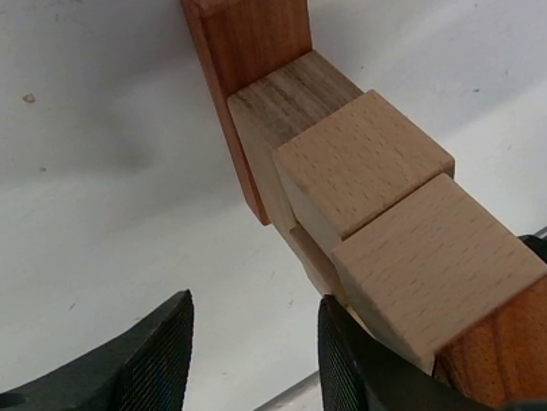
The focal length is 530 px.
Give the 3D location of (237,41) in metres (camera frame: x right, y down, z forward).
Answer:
(-0.009, -0.042, 0.139)

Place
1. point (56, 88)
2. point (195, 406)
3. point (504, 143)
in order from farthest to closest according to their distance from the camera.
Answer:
1. point (195, 406)
2. point (504, 143)
3. point (56, 88)

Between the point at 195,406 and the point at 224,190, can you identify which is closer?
the point at 224,190

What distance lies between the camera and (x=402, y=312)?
0.097 meters

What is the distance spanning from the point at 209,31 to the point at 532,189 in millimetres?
286

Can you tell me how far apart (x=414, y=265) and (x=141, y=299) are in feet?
0.456

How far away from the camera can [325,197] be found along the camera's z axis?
4.51 inches

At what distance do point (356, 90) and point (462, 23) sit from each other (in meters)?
0.090

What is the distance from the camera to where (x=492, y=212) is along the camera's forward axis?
1.111ft

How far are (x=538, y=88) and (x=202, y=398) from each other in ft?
0.801

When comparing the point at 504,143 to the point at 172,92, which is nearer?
the point at 172,92

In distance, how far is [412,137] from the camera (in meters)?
0.117

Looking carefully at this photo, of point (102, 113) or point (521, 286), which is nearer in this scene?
point (521, 286)

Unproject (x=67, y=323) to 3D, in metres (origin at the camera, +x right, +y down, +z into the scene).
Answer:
(-0.078, 0.045, 0.198)

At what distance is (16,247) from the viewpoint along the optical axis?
163 millimetres

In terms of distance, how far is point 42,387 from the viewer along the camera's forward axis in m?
0.079

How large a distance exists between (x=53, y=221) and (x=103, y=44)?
0.059 meters

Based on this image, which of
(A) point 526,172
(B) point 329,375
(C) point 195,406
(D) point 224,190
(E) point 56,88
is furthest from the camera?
(A) point 526,172

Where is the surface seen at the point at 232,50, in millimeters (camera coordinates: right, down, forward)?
(-11, -40, 140)

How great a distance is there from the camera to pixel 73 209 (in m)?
0.164

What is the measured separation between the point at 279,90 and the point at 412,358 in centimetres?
8.0

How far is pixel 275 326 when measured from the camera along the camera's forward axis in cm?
28.7

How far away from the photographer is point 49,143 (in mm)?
146
